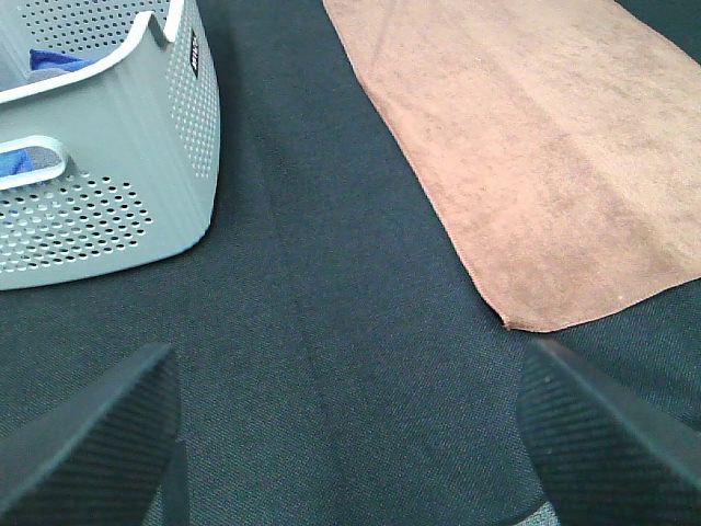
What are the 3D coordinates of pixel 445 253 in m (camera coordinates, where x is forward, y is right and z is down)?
(0.447, 0.080, 0.012)

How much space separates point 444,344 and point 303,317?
10.9 cm

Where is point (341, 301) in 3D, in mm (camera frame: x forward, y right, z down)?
(427, -6, 50)

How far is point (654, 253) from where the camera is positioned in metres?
0.425

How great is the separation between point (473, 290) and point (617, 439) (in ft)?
1.121

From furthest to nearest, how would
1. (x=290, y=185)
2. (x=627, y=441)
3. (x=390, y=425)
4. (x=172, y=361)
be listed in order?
(x=290, y=185)
(x=390, y=425)
(x=172, y=361)
(x=627, y=441)

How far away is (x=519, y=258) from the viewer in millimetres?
437

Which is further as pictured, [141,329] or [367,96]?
[367,96]

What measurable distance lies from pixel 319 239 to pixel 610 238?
0.239 m

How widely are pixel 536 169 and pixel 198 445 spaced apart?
1.196 feet

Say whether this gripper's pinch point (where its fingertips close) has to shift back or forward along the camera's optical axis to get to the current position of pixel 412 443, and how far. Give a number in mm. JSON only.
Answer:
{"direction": "forward", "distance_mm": 230}

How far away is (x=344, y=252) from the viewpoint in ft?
1.507

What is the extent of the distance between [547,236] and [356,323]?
17.5 centimetres

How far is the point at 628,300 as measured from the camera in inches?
15.80

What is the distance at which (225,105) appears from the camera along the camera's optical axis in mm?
613

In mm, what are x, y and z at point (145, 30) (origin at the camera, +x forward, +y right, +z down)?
(358, -133, -137)

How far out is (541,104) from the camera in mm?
557

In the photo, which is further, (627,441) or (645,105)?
(645,105)

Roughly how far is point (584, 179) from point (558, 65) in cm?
17.9

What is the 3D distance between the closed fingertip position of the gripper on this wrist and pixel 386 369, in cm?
27.3

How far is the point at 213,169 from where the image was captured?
0.494 m

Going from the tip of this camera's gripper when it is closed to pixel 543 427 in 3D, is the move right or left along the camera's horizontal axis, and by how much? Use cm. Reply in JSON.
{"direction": "right", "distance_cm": 3.9}

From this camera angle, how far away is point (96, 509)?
84mm

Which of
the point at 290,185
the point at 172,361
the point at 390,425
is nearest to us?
the point at 172,361

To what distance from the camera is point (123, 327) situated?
435mm

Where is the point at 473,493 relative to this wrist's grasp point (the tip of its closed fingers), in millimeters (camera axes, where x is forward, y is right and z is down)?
(208, 76, 122)

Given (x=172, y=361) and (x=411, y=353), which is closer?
(x=172, y=361)
